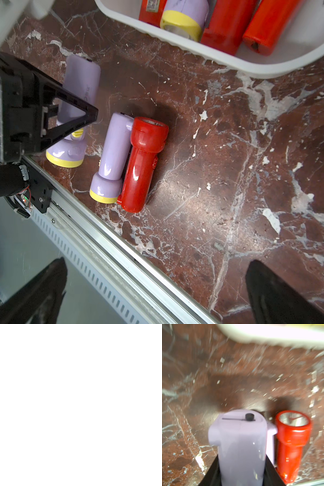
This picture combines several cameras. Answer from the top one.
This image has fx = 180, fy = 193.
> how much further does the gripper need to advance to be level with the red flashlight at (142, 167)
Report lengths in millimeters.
About 145 millimeters
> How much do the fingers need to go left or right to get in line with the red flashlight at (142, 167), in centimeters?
Left by 1.7 centimeters
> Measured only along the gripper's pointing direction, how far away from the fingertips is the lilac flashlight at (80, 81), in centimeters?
About 14.9 centimeters
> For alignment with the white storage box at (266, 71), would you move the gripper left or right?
Right
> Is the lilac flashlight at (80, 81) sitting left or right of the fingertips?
Left
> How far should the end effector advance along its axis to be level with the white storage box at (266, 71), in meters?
About 0.085 meters
